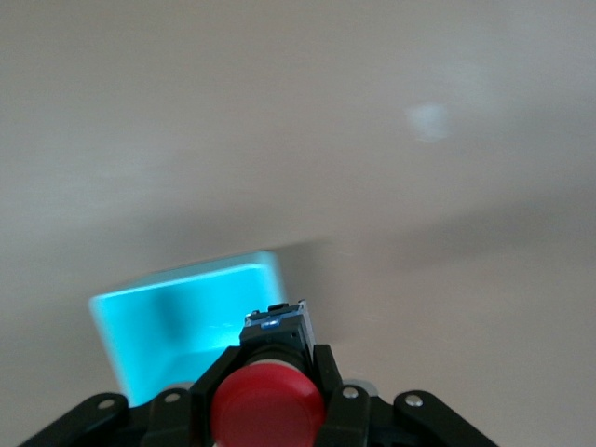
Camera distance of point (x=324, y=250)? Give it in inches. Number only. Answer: 13.6
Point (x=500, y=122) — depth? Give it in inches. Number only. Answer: 12.4
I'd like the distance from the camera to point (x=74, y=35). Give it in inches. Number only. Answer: 12.3
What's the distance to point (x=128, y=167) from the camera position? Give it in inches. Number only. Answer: 13.2
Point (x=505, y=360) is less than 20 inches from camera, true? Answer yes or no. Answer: yes
